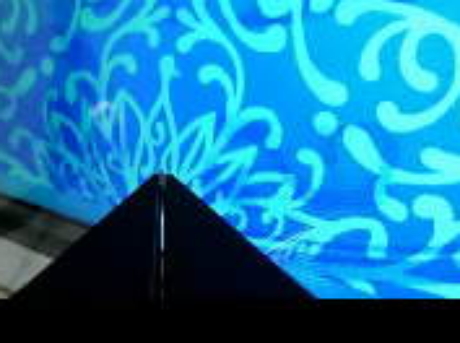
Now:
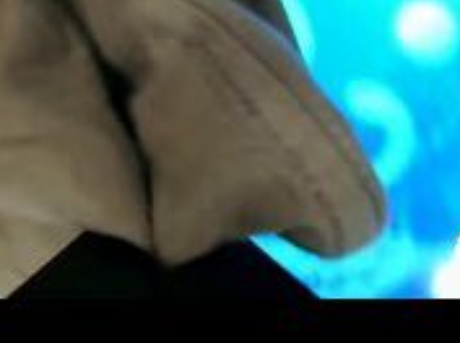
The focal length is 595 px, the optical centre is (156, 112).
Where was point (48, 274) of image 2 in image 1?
moved
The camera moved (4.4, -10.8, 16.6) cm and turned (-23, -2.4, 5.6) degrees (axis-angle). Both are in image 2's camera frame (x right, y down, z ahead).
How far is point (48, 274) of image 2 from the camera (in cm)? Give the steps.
In image 1: it moved, so can't triangulate
Estimated depth ≈ 12.9 cm
